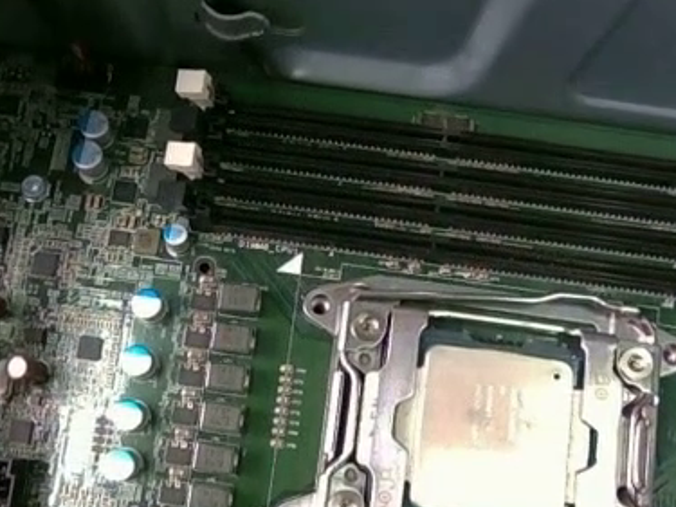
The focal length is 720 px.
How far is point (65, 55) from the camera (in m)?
0.20
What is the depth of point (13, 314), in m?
0.19
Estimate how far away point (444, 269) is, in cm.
19.1
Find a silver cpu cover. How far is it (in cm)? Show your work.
Location: (365, 421)
Edge pixels: (327, 423), (653, 455)
Span in pixels = sqrt((653 - 327)^2 + (455 - 423)^2) = 328 px
True span ≈ 8.3 cm
Distance from the camera = focal length * true span / span in pixels = 720 * 8.3 / 328 = 18.2 cm
